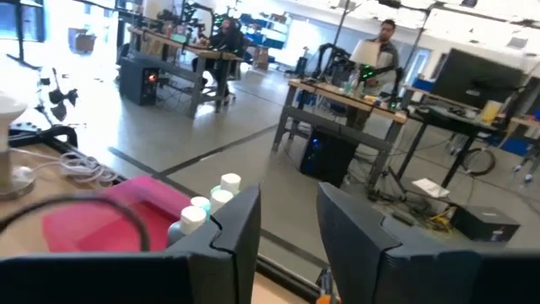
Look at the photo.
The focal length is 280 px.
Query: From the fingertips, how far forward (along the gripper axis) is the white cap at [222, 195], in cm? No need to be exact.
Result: 22 centimeters
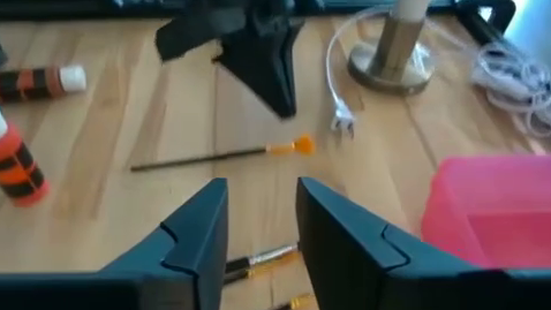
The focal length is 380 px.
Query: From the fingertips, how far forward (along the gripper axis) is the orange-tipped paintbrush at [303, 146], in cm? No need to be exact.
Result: 25 centimeters
